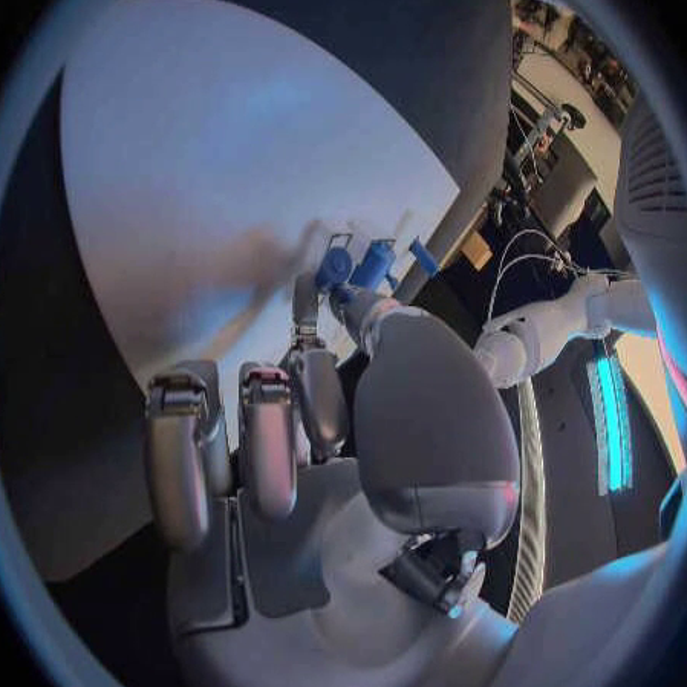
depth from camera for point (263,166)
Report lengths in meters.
0.067m
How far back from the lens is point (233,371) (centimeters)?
15.0cm
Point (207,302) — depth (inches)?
3.6in
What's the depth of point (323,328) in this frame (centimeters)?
23.5cm
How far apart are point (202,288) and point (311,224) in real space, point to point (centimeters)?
6.5cm
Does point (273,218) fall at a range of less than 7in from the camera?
yes
